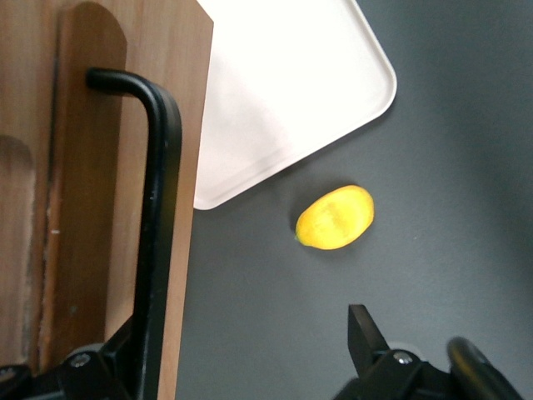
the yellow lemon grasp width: 5 centimetres
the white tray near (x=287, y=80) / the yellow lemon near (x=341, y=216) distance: 16 centimetres
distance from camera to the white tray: 35 centimetres
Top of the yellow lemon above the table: 4 centimetres
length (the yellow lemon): 9 centimetres
